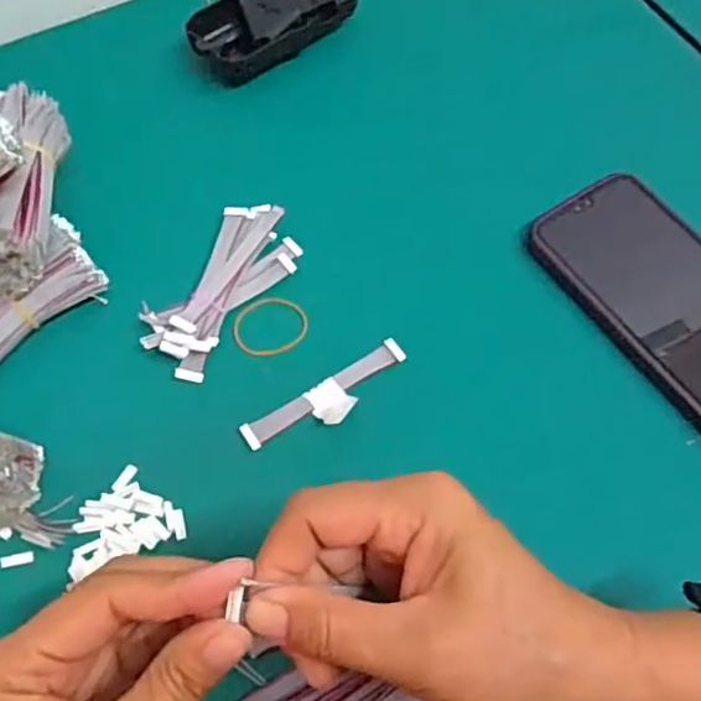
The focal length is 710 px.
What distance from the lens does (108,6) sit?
47.7 centimetres

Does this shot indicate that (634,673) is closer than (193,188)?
Yes

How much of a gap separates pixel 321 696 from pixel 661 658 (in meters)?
0.133

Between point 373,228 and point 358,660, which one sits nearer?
point 358,660

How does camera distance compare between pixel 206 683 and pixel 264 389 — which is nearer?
pixel 206 683

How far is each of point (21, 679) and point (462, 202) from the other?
38.0 cm

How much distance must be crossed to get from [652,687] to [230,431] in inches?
8.24

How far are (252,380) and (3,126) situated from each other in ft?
0.536

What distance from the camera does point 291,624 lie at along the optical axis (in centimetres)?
21.7

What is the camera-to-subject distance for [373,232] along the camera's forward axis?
1.650 feet

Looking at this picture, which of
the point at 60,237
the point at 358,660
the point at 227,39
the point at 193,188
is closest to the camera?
the point at 358,660

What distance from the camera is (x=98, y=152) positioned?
476mm

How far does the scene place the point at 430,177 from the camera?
487 millimetres

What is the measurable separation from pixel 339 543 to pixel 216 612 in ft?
0.148

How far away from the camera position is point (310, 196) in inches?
19.89

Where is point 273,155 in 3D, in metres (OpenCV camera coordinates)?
(-0.055, -0.138, 0.501)

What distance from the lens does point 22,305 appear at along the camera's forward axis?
34.1 cm

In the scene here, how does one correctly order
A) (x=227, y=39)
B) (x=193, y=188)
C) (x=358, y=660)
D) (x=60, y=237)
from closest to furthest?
(x=358, y=660)
(x=60, y=237)
(x=227, y=39)
(x=193, y=188)

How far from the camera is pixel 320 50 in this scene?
0.483 meters

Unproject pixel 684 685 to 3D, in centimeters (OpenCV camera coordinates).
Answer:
(10.4, 10.4, 22.0)

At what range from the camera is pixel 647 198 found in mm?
391

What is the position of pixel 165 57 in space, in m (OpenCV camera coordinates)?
(-0.127, -0.200, 0.484)

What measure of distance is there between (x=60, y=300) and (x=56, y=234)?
0.106 ft
